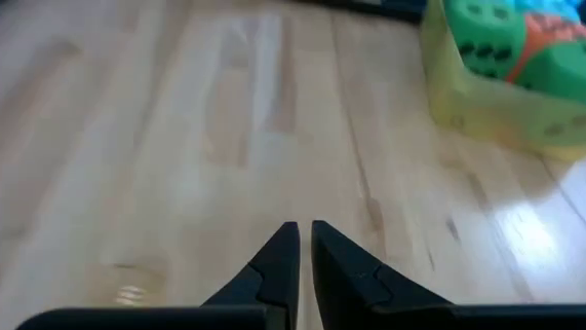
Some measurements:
### what is distance of the translucent yellow tray seen at (540, 123) to the camera
[centimetres] Round it. Digits only.
32

### Does the translucent yellow tray seen at (540, 123) sit on the left-hand side of the gripper in this picture? True or false?
False.

